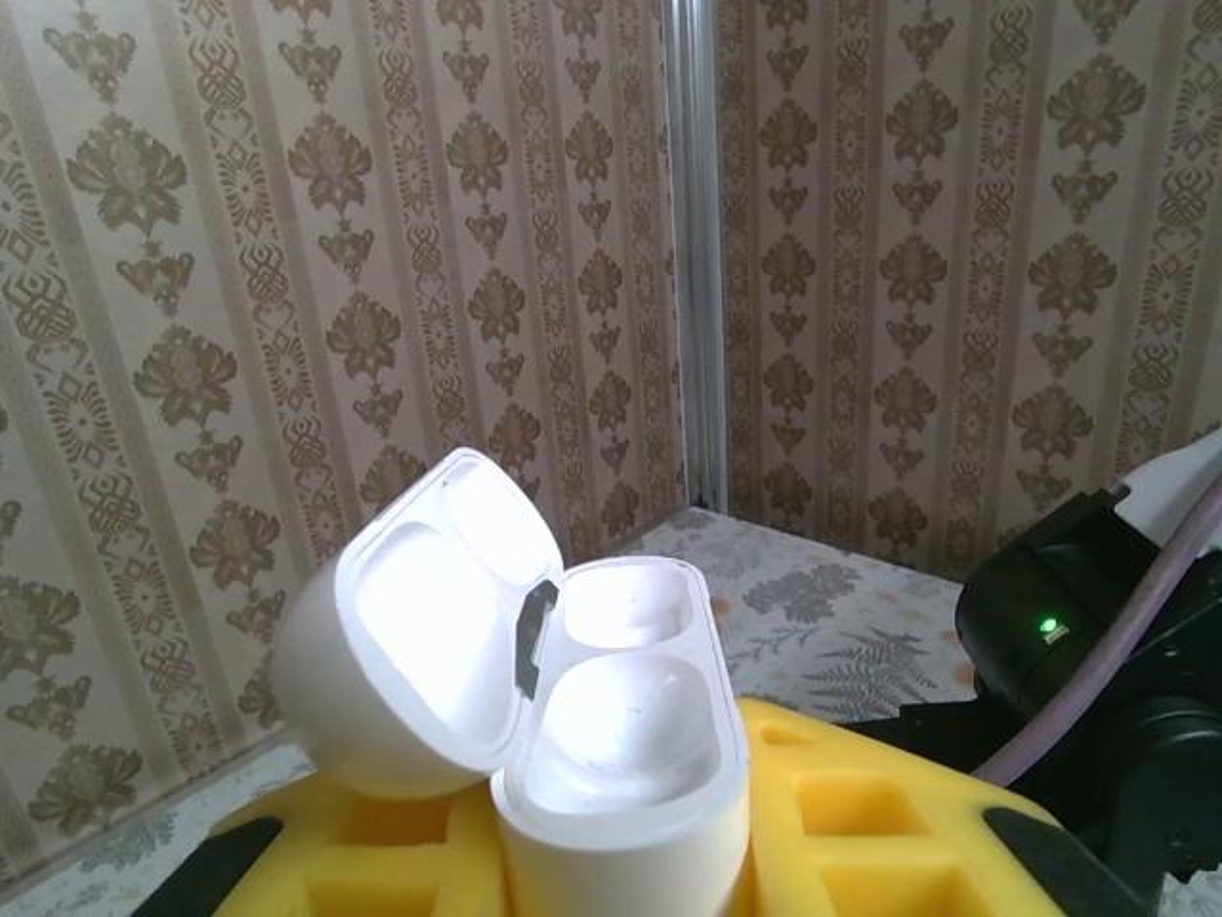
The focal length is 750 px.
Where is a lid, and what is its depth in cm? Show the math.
Position in the image: (447, 581)
Edges: (382, 512), (533, 693)
Size in the image = √((533 − 382)² + (693 − 512)²) = 236 px
Actual size ≈ 2.2 cm
Depth = focal length × actual size ÷ size in the image = 750 × 2.2 ÷ 236 = 7.0 cm
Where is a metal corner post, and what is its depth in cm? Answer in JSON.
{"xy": [697, 295], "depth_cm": 89.8}
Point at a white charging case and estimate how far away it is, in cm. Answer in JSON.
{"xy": [447, 660], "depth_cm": 6.1}
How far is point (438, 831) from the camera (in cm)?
6.3
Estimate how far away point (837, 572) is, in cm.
77.3
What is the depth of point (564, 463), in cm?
82.5
